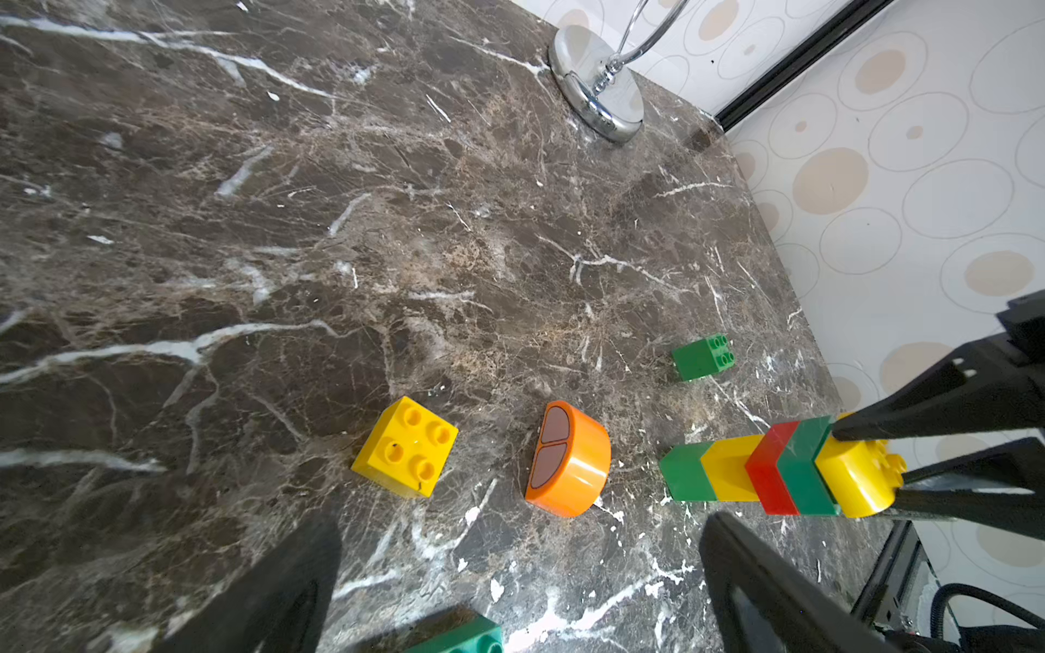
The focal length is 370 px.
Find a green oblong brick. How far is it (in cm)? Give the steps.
Location: (811, 495)
Edges: (802, 421), (810, 515)
Size in the image = √((810 - 802)² + (515 - 421)²) = 94 px
Actual size ≈ 5.9 cm
Distance from the camera = focal length × actual size / size in the image = 370 × 5.9 / 94 = 23.2 cm
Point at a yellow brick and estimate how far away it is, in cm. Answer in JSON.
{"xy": [724, 461], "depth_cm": 26.2}
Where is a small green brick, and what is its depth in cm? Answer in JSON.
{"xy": [705, 357], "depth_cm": 34.1}
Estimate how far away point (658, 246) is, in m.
0.42
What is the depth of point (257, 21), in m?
0.23
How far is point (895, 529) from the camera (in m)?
0.55
